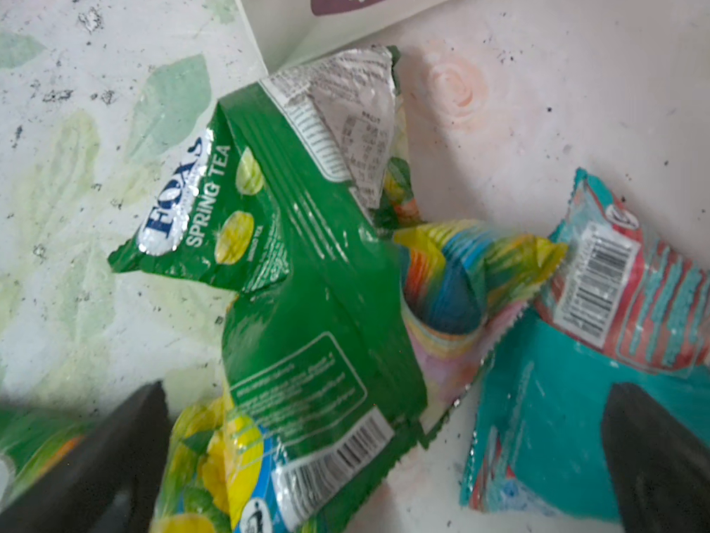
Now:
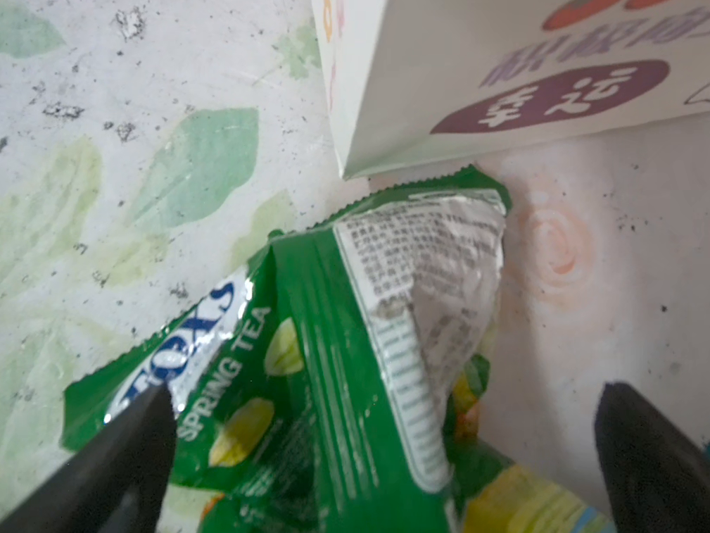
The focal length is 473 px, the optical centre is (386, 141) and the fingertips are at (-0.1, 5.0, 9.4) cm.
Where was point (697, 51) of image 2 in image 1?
out of view
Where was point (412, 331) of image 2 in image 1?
[317, 114]
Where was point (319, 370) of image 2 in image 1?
[270, 170]
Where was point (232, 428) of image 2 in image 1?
[226, 234]
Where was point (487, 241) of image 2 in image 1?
[377, 72]
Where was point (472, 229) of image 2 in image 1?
[361, 64]
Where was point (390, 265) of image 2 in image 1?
[295, 82]
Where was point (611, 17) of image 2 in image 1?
out of view
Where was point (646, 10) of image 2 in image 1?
out of view
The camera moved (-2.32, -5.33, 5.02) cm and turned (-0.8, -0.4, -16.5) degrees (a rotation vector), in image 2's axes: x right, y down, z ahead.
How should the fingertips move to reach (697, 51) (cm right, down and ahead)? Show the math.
In image 1: out of view, so can't triangulate
Depth by eye ≈ 11.4 cm
Right of the camera = (x − centre x) × depth ÷ focal length = (697 − 386) × 11.4 ÷ 473 = 7.5 cm
Down from the camera = (y − centre y) × depth ÷ focal length = (51 − 141) × 11.4 ÷ 473 = -2.2 cm
From the fingertips = (right, down, depth) − fingertips = (7.5, -2.2, 11.4) − (-0.1, 5.0, 9.4) = (7.6, -7.2, 2.0) cm
Between the fingers? no
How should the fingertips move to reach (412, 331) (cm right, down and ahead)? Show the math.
In image 1: (317, 114)
Lens distortion: small
With the camera's turn undone = (317, 114) rotated by (0.8, 0.4, 16.5) degrees = (332, 89)
Parallax in y = 89 − 331 = -242 px
Pixels from centre = 89 − 141 = -52 px
Depth = (focal length × move down − pixels from centre × move ahead) ÷ parallax = (473 × (-5.33) − (-52) × 5.02) ÷ (-242) = (-2521.09 − (-261.04)) ÷ (-242) = -2260.05 ÷ (-242) = 9.3 cm
Right of the camera ≈ 0.5 cm
Down from the camera ≈ 3.5 cm
From the fingertips = (right, down, depth) − fingertips = (0.5, 3.5, 9.3) − (-0.1, 5.0, 9.4) = (0.6, -1.5, -0.1) cm
Between the fingers? maybe
